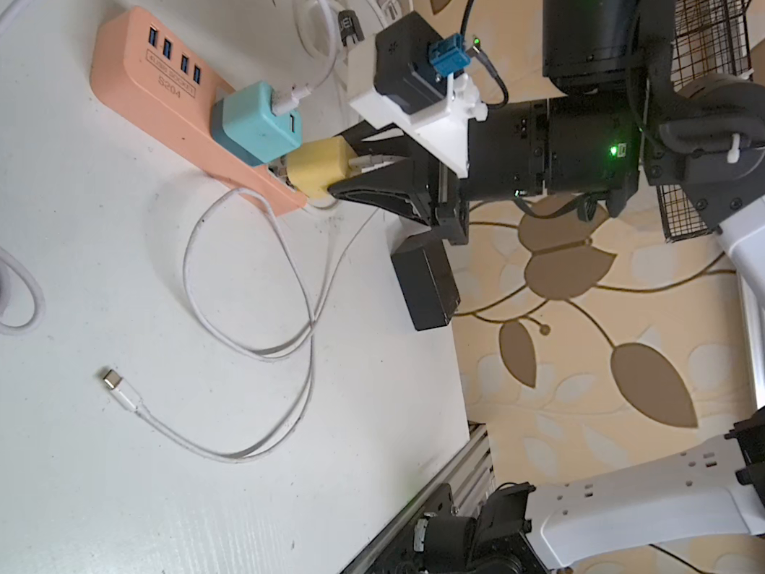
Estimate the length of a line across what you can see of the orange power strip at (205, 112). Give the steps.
Physical size ≈ 5.7 cm
Endpoints: (172, 149), (230, 86)
Size in pixels = sqrt((230 - 172)^2 + (149 - 86)^2) = 86 px
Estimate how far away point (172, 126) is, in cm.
30.4
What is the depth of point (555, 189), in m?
0.337
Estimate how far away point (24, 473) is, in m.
0.226
